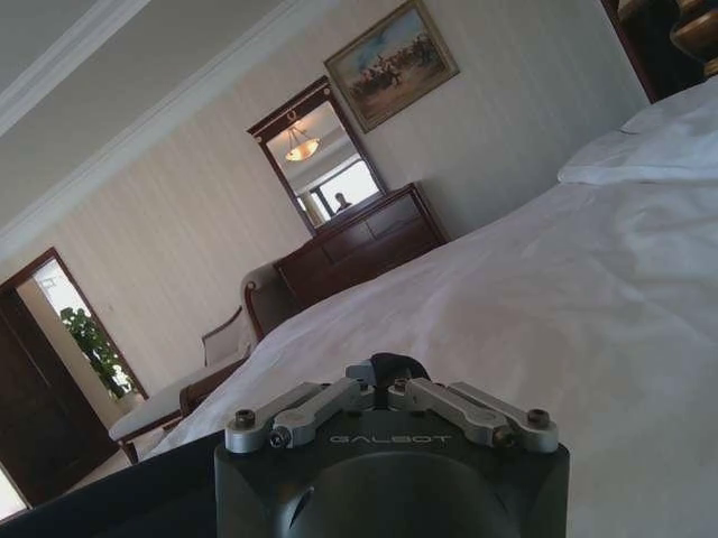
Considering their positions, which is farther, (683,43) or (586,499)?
(683,43)

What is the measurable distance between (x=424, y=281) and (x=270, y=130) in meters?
2.804

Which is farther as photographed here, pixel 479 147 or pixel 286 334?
pixel 479 147

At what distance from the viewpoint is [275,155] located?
136.11 inches

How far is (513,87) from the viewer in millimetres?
3015

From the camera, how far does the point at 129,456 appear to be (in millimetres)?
3493

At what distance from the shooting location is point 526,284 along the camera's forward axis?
0.577 metres

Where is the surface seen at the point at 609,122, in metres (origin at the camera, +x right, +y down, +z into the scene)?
(1.723, -1.012, 2.926)

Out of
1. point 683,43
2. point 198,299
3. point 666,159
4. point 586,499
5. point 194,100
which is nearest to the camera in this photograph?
point 586,499

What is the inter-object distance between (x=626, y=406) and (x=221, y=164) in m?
3.679

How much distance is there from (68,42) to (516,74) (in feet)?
9.255

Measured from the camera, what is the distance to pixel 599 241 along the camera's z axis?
587 mm

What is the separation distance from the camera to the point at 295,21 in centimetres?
324.2

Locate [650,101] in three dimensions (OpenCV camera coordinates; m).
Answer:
(1.901, -1.101, 2.785)

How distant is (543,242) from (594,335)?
32.0 centimetres

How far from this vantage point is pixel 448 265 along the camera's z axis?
963mm

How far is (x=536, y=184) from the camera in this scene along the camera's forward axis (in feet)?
10.211

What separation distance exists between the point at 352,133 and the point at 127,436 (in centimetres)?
296.8

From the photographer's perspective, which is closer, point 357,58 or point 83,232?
point 357,58

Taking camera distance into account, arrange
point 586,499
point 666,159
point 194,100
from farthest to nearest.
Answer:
point 194,100, point 666,159, point 586,499

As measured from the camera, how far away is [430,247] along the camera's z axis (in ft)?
9.557

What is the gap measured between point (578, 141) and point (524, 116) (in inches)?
15.93

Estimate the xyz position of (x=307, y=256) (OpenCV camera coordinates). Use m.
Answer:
(-0.322, -0.118, 3.121)
